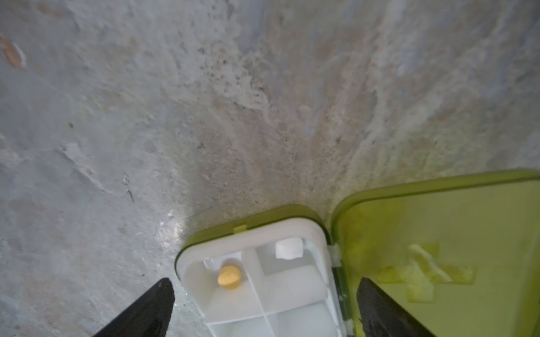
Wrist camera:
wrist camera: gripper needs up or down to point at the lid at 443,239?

up

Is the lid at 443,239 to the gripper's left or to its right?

right

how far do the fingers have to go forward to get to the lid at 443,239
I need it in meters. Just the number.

0.008

